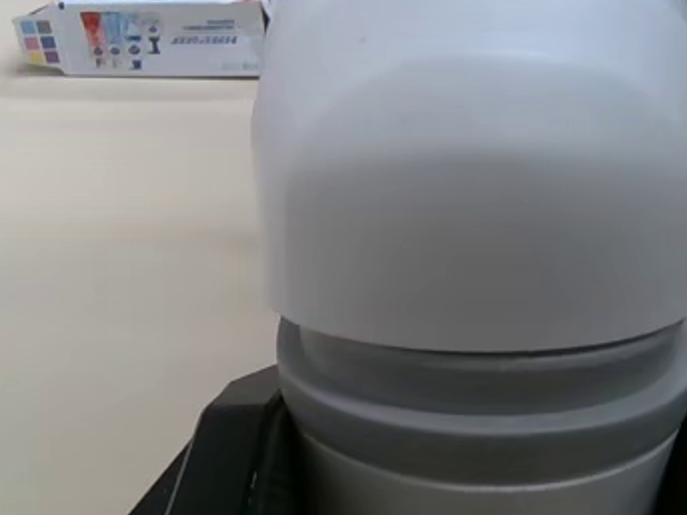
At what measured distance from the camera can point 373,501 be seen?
2.81 inches

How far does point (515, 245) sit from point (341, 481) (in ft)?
0.094

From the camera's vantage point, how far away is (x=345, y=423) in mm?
69

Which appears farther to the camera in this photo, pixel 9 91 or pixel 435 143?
pixel 9 91

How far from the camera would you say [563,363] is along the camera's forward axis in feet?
0.208

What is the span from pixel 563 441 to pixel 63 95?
1.261ft

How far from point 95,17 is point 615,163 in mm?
389

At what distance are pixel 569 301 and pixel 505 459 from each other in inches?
0.56

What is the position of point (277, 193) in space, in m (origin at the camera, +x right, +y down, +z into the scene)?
(-0.006, -0.005, 0.069)

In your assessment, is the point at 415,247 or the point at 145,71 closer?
the point at 415,247

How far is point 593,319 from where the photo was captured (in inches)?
2.46

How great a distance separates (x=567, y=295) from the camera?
0.062 meters

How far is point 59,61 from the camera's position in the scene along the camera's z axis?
1.368 feet

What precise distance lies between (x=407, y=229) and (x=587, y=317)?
0.64 inches

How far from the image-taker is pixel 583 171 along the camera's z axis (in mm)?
61

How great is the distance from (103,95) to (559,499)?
377mm

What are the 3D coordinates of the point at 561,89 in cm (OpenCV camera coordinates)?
(1.7, -1.3, 6.2)

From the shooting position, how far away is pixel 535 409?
6.4cm

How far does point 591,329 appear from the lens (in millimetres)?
63

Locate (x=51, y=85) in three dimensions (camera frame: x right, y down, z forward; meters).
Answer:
(-0.147, -0.086, 0.416)
